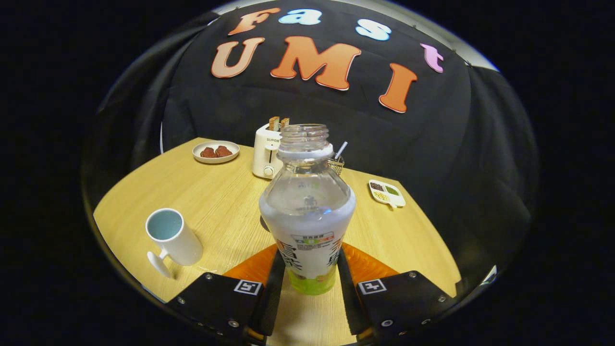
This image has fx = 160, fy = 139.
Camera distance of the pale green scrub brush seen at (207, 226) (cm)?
No pale green scrub brush in view, so I can't say.
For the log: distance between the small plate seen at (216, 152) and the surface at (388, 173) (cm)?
Roughly 79.5 centimetres
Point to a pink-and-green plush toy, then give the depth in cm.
I don't see a pink-and-green plush toy.
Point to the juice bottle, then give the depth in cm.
(307, 211), 7.8 centimetres
